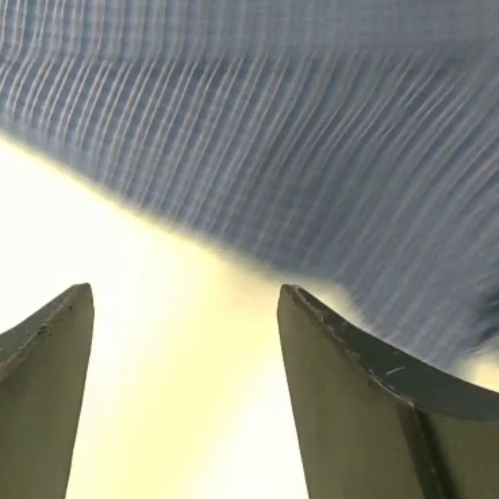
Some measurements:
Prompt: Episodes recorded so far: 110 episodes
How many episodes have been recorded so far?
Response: So far, 110 episodes have been recorded.

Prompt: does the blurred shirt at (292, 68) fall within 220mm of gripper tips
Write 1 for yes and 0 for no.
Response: 1

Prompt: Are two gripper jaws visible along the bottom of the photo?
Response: Yes, one jaw is at the lower left and the other at the lower right.

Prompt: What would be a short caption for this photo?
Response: Gripper jaws near striped fabric

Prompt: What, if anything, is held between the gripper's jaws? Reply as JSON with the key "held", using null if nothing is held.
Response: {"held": null}

